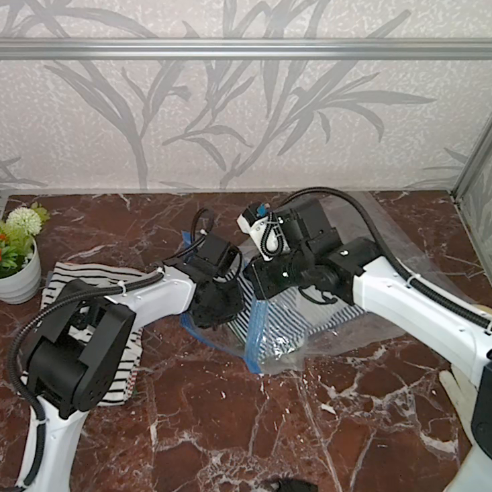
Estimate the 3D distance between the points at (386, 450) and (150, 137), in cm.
80.0
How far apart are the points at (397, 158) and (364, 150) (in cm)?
9.0
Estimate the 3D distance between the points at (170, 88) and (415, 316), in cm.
72.0
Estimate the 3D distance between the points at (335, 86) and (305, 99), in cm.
6.6
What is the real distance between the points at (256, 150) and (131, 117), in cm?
30.4
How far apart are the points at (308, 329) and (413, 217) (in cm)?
43.5
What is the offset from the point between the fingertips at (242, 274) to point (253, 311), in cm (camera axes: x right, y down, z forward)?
1.6, 6.1, -2.8
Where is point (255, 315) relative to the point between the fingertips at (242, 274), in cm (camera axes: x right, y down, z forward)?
1.9, 6.7, -3.2
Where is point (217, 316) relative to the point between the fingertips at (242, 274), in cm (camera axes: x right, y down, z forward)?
-4.3, 7.7, 2.4
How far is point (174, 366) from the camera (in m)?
0.94
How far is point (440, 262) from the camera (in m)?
1.10
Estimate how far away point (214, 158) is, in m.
1.20
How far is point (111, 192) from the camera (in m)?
1.24
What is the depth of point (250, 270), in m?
0.77
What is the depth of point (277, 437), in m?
0.86
